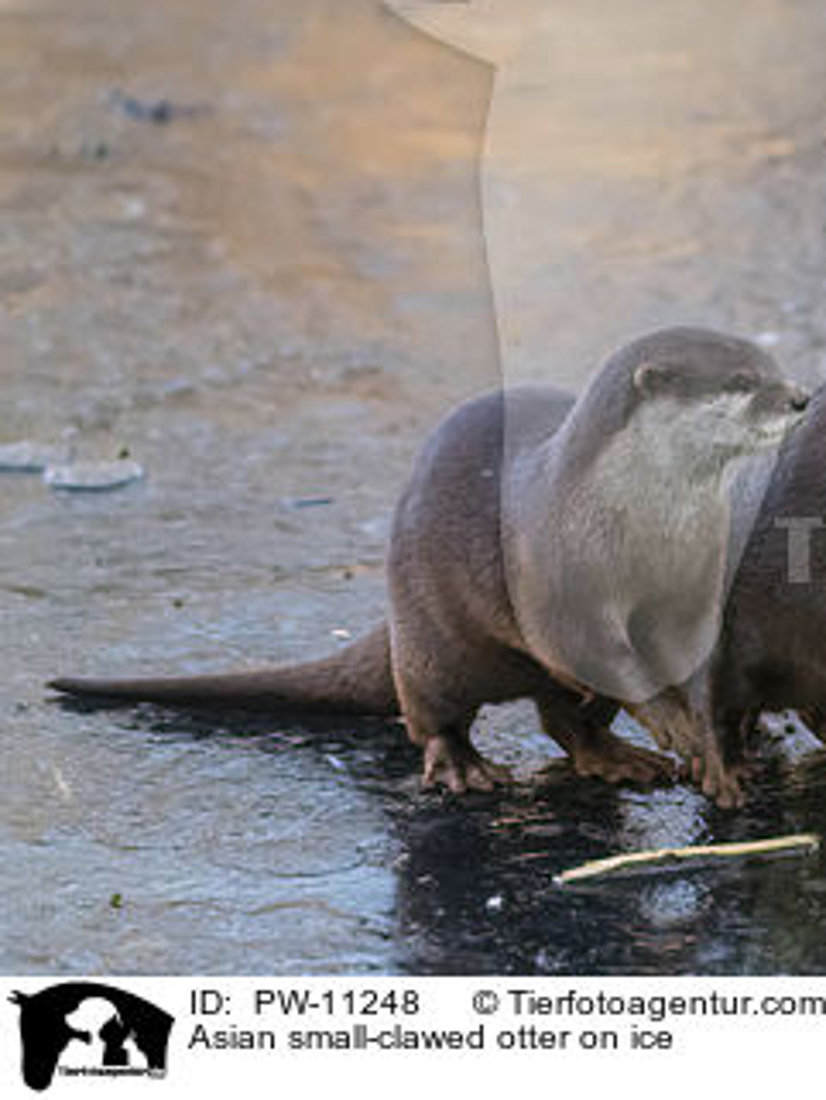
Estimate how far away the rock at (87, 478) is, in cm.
947.7
